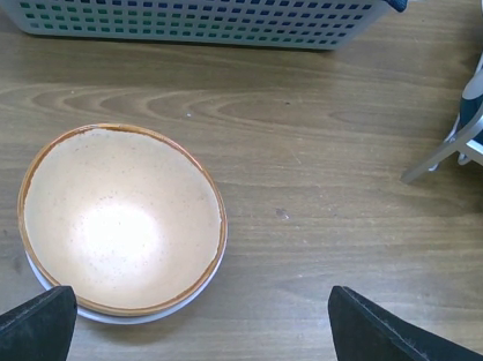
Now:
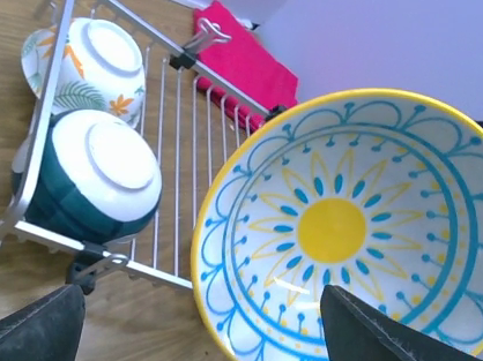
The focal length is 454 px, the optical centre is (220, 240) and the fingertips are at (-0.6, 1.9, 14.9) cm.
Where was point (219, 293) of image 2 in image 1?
out of view
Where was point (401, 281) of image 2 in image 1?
out of view
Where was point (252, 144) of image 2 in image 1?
out of view
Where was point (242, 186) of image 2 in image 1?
out of view
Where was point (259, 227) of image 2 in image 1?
out of view
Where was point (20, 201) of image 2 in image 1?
[479, 119]
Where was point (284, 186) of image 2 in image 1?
out of view
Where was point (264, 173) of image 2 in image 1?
out of view
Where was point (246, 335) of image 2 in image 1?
out of view
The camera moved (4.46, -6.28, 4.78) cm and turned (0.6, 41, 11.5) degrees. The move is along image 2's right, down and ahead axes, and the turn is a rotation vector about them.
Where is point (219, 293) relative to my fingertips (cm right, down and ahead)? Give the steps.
In image 1: out of view, so can't triangulate
Depth ≈ 18.1 cm
Right of the camera = (x − centre x) × depth ÷ focal length = (219 − 220) × 18.1 ÷ 454 = 0.0 cm
Down from the camera = (y − centre y) × depth ÷ focal length = (293 − 240) × 18.1 ÷ 454 = 2.1 cm
From the fingertips = (right, down, depth) − fingertips = (0.0, 2.1, 18.1) − (-0.6, 1.9, 14.9) = (0.6, 0.2, 3.2) cm
Between the fingers? no
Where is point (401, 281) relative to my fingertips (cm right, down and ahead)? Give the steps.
In image 1: out of view, so can't triangulate
Depth ≈ 19.6 cm
Right of the camera = (x − centre x) × depth ÷ focal length = (401 − 220) × 19.6 ÷ 454 = 7.8 cm
Down from the camera = (y − centre y) × depth ÷ focal length = (281 − 240) × 19.6 ÷ 454 = 1.8 cm
From the fingertips = (right, down, depth) − fingertips = (7.8, 1.8, 19.6) − (-0.6, 1.9, 14.9) = (8.4, -0.1, 4.7) cm
Between the fingers? no
